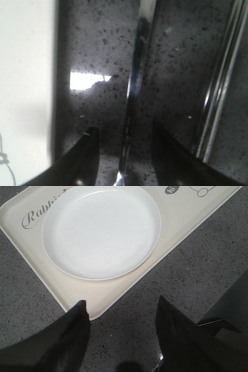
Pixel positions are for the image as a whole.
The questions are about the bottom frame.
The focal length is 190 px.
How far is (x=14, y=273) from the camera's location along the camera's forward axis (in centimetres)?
30.0

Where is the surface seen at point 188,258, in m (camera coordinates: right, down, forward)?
(0.096, -0.018, 0.285)

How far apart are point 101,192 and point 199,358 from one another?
1.076 ft

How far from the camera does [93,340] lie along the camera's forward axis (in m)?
0.25

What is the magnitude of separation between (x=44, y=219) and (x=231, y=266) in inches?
11.59

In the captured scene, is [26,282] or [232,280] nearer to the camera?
[232,280]

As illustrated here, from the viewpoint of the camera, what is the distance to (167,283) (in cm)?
27.3

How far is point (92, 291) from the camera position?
276 mm

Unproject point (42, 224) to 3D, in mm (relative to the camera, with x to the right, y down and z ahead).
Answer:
(-130, -73, 304)

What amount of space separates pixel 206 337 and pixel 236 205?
308mm

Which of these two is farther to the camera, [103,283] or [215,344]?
[103,283]

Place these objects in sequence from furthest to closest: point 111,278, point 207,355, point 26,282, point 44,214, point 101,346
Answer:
point 44,214 → point 26,282 → point 111,278 → point 101,346 → point 207,355

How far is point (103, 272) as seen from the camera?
28.3 centimetres

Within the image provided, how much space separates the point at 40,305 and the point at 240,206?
1.140 feet

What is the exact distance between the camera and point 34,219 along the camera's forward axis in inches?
13.22

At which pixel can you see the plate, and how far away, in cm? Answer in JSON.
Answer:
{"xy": [101, 230], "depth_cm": 31.3}

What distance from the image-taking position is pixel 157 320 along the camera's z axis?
120mm

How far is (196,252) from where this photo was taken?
0.944ft
